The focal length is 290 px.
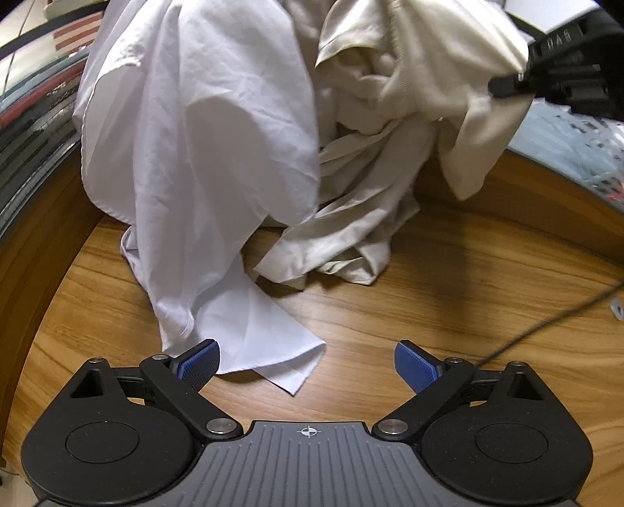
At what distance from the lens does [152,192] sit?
0.216m

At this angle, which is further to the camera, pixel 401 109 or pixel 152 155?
pixel 401 109

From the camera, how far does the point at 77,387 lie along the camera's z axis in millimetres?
63

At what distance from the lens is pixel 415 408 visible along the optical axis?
0.065m

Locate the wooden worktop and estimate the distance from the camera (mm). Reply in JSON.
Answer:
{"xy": [449, 296], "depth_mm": 358}

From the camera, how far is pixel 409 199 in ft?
1.466

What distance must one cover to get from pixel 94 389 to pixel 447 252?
44.2cm

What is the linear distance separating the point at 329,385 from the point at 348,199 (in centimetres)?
22.8

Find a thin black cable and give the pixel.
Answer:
(546,324)

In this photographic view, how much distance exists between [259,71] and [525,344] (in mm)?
454

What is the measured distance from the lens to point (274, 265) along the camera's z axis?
0.352m

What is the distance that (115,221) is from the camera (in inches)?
15.95

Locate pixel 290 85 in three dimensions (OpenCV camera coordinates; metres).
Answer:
(-0.013, -0.135, 0.189)

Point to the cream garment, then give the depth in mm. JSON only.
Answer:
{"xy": [394, 129], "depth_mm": 304}

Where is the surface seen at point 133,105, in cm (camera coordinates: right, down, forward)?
(-16.0, -14.6, 20.4)

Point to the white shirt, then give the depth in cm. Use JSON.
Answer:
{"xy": [195, 156], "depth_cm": 21.2}

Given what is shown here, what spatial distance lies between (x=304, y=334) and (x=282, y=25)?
0.971ft

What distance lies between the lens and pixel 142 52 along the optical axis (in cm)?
16.1

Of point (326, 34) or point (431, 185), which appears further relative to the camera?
point (431, 185)

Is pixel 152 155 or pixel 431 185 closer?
pixel 152 155

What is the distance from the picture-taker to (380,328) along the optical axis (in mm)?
329
